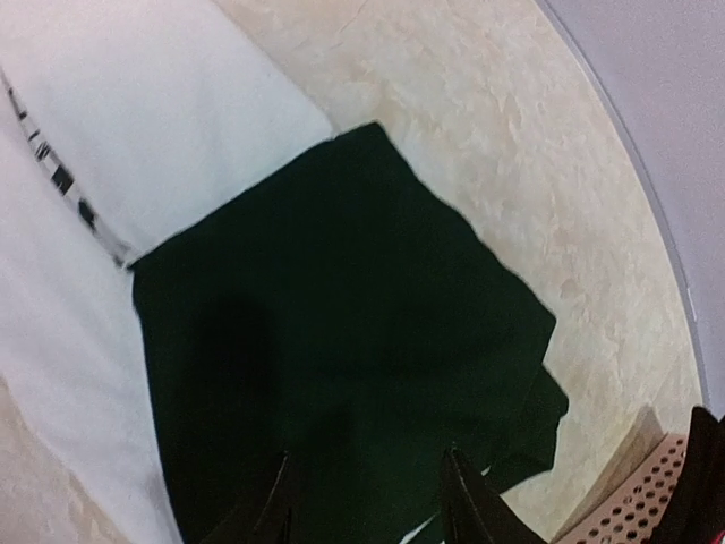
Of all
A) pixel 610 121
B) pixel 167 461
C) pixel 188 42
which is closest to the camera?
pixel 167 461

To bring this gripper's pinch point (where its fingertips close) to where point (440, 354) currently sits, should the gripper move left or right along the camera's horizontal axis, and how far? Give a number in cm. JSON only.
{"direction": "right", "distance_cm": 4.2}

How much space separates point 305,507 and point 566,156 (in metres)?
0.297

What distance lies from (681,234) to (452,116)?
0.286 m

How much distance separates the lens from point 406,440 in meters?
0.204

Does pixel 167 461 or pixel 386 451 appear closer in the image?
pixel 167 461

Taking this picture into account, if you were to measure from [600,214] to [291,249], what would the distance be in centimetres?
23.8

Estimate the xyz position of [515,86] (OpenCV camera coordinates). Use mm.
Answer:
(112, -136, 249)

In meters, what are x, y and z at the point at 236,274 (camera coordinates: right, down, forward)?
(-0.065, 0.002, 0.188)

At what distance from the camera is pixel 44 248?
0.163 m

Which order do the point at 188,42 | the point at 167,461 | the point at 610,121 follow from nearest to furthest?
the point at 167,461 < the point at 188,42 < the point at 610,121

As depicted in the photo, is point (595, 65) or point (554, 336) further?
point (595, 65)

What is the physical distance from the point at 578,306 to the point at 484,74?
0.594 feet

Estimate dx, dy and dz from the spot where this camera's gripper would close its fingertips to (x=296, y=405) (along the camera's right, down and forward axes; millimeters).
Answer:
(-37, 17, 98)

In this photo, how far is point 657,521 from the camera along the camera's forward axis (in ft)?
0.643

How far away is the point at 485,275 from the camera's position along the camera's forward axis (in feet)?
0.725

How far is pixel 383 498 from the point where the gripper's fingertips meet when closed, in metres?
0.132

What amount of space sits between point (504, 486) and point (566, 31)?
1.272 ft

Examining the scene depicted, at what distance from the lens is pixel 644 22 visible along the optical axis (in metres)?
0.220

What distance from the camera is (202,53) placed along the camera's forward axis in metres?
0.191

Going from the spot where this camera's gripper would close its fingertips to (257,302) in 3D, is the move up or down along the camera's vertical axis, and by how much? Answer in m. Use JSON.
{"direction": "up", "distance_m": 0.037}

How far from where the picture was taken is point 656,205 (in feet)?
0.985

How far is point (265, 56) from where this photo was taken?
20.1 cm

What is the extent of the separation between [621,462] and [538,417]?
0.148 metres

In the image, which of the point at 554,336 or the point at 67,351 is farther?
the point at 554,336

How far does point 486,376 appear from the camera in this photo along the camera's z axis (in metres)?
0.217

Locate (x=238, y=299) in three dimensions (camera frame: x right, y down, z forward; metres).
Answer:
(-0.063, 0.015, 0.188)
